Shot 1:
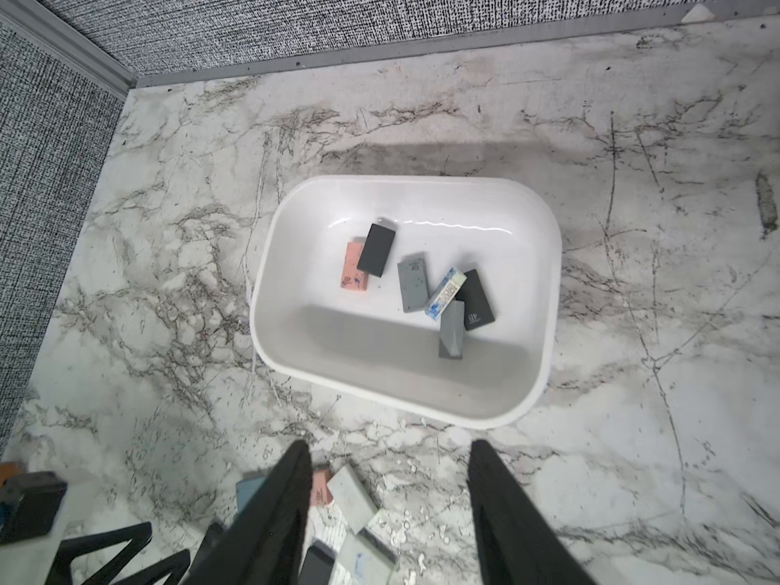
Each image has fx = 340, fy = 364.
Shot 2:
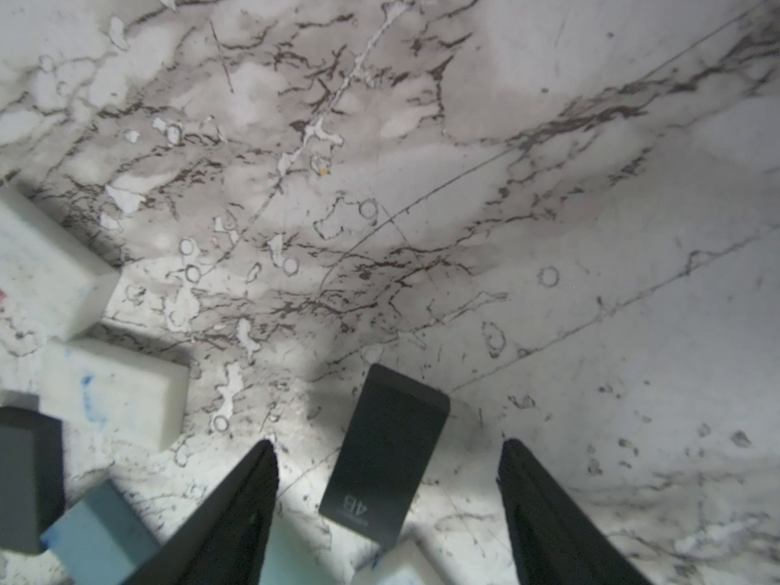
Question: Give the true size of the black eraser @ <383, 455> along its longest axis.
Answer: I'd put the black eraser @ <383, 455> at 0.046 metres.

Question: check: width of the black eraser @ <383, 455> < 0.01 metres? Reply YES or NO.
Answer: NO

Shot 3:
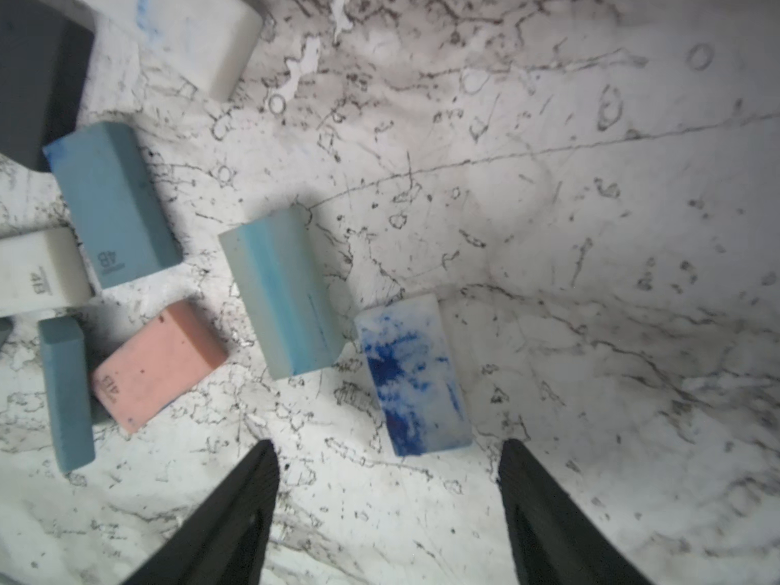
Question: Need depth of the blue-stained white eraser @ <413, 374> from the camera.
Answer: That's 0.104 metres.

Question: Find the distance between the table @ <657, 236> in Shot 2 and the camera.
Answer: Its depth is about 0.092 metres.

